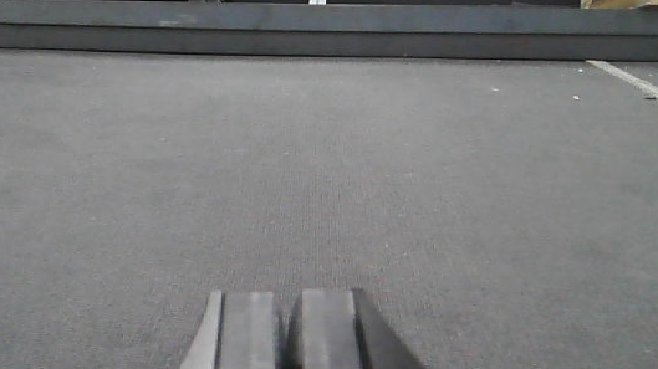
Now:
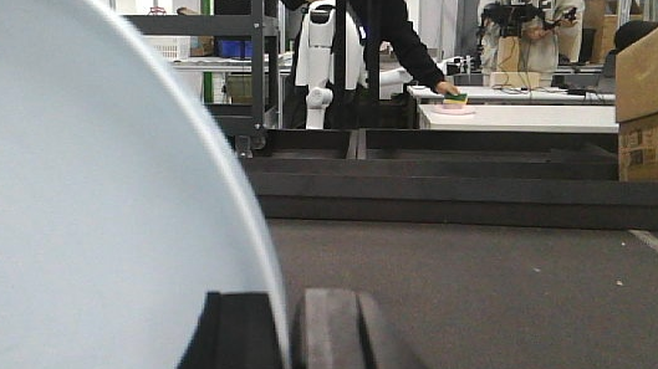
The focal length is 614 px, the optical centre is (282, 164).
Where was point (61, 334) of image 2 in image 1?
out of view
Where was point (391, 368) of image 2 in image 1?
on the gripper
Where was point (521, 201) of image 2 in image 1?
[483, 32]
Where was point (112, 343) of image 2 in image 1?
out of view
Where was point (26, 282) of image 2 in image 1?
out of view
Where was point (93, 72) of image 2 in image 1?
out of view
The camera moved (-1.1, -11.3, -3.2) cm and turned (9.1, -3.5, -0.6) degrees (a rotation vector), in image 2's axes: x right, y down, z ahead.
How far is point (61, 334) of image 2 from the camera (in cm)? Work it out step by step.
Match in image 1: out of view, so can't triangulate
Depth by eye ≈ 14.1 cm
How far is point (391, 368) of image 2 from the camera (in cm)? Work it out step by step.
Match in image 1: it moves with the camera, so can't triangulate
Depth by eye ≈ 8.5 cm
